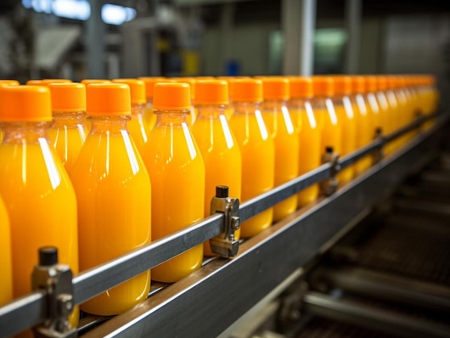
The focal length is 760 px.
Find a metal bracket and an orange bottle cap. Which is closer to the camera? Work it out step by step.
Metal bracket: at (229, 224), depth ≈ 71.1 cm
Orange bottle cap: at (25, 104), depth ≈ 53.2 cm
Compare the depths: 53.2 < 71.1
Answer: orange bottle cap
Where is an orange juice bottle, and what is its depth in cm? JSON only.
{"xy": [33, 188], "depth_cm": 54.0}
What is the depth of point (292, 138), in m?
0.893
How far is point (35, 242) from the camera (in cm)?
54.1
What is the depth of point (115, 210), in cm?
59.4
